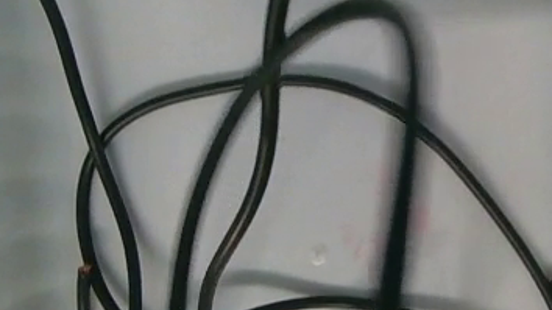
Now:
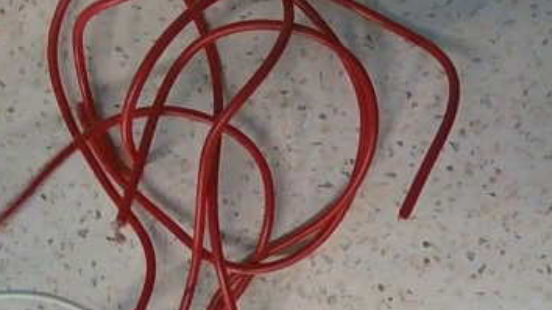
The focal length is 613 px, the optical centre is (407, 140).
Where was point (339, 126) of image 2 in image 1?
out of view
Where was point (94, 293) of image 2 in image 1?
out of view
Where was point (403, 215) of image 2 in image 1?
out of view
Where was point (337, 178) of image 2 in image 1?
out of view
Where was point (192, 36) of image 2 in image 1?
out of view
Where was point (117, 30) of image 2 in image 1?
out of view
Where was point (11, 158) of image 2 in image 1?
out of view
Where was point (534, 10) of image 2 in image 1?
out of view
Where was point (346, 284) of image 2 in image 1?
out of view
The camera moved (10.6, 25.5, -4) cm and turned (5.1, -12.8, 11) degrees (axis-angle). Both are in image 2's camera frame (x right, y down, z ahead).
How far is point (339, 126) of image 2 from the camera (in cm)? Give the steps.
Same point in image 1: out of view, so can't triangulate
Estimated depth: about 19.9 cm
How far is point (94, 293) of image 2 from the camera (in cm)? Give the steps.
Same point in image 1: out of view, so can't triangulate
Estimated depth: about 22.4 cm
